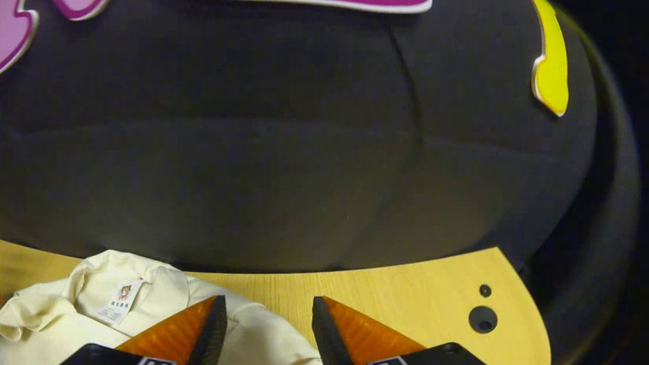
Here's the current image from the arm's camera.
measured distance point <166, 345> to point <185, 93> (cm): 15
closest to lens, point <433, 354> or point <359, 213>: point <433, 354>
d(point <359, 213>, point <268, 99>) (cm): 15
